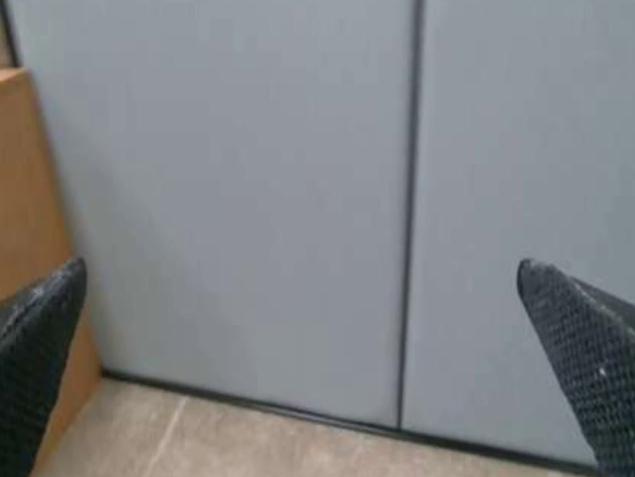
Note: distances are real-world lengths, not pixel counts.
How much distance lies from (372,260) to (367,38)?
8.28 inches

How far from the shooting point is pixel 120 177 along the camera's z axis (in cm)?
69.8

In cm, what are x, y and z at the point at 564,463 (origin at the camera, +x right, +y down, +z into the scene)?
(33.3, 23.1, 69.8)

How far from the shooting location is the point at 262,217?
66.1 cm

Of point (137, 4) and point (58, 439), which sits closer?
point (137, 4)

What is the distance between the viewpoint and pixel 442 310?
2.113 ft

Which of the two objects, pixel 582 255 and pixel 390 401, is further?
pixel 390 401

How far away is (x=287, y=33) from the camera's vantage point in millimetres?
551

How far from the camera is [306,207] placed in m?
0.637

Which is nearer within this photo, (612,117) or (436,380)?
(612,117)

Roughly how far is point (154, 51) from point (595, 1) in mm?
468

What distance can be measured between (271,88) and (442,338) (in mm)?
328

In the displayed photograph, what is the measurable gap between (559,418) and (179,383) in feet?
1.927

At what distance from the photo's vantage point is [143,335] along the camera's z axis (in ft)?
2.706

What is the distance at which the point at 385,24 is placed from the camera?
52.3 cm

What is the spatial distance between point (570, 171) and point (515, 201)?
0.055 metres

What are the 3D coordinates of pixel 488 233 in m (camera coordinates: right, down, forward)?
(0.192, -0.003, 0.587)

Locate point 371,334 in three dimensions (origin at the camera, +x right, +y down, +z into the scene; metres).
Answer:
(0.072, 0.101, 0.691)

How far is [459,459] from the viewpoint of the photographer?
2.413ft

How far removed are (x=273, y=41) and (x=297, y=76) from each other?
40 mm

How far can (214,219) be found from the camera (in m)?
0.684
